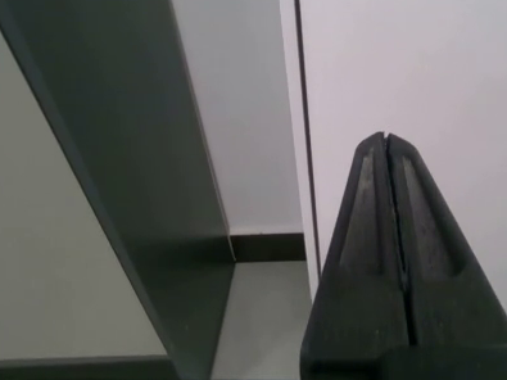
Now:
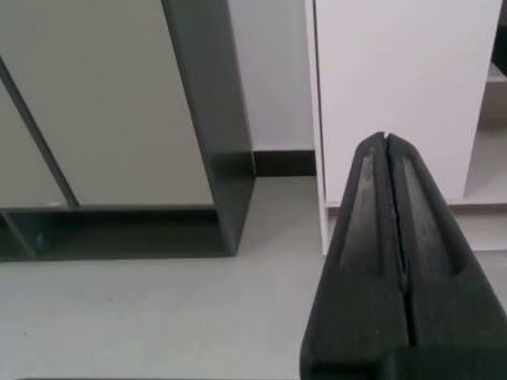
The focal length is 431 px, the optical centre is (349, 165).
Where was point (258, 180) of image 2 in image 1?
[239, 266]
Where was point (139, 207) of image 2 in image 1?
[59, 359]
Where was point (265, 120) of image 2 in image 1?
[244, 200]
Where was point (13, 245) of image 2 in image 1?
out of view
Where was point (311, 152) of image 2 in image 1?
[304, 235]
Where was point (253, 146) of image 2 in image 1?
[230, 230]
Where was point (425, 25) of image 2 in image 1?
[487, 136]
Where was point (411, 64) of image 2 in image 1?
[459, 189]
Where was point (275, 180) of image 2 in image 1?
[259, 268]
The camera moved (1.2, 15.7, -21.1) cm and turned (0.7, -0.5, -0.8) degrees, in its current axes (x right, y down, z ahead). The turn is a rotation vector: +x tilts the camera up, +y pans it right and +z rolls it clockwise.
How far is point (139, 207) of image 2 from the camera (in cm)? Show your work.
Same point in image 1: (59, 359)
Lens distortion: small
Corrected for the turn = (59, 359) rotated by (-0.7, 0.5, 0.8) degrees = (60, 360)
Shift in y = 360 - 207 = 153 px
Pixels from centre = 360 - 165 = 195 px
Depth = (focal length · move down - pixels from centre · move ahead) / shift = (431 · 15.7 - 195 · (-21.1)) / 153 = (6766.7 - (-4114.5)) / 153 = 10881.2 / 153 = 71.1 cm
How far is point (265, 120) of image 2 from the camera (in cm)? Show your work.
Same point in image 1: (244, 200)
Lens distortion: small
Corrected for the turn = (244, 200) rotated by (-0.7, 0.5, 0.8) degrees = (247, 204)
Shift in y = 204 - 120 = 84 px
Pixels from centre = 204 - 165 = 39 px
Depth = (focal length · move down - pixels from centre · move ahead) / shift = (431 · 15.7 - 39 · (-21.1)) / 84 = (6766.7 - (-822.9)) / 84 = 7589.6 / 84 = 90.4 cm
